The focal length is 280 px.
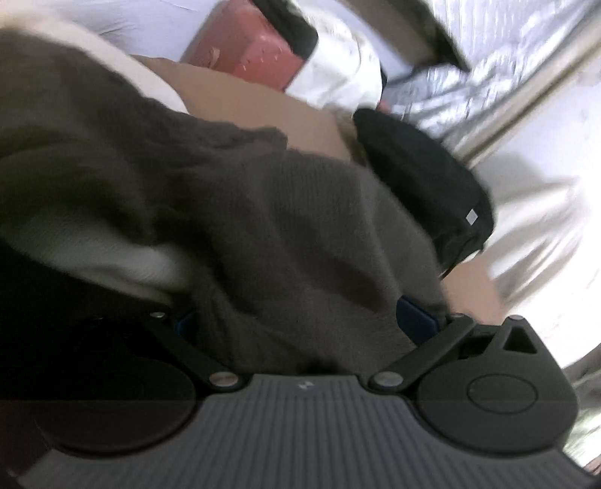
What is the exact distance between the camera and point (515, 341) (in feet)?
0.253

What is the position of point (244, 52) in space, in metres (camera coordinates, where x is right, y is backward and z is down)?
(-0.110, -0.420, -0.354)

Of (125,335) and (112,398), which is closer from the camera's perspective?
(112,398)

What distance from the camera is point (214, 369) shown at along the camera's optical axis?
67 mm

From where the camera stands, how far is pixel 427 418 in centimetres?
4.8

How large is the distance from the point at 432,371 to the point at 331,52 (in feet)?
1.834

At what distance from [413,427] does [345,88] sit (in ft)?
1.992

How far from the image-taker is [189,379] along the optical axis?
6.0 cm

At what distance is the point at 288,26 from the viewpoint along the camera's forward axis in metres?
0.437

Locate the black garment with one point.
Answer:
(421, 181)

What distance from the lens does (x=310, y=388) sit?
6.1 centimetres

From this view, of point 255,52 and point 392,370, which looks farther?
point 255,52

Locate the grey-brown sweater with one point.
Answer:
(263, 211)

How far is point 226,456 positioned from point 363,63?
2.069 ft

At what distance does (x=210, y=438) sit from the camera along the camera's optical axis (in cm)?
4.4

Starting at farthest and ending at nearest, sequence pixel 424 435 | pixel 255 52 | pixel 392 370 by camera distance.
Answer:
pixel 255 52
pixel 392 370
pixel 424 435

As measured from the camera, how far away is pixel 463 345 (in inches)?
3.24

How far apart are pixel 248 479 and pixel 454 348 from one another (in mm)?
71

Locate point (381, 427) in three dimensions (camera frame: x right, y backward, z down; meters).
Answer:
(0.015, -0.047, 0.036)
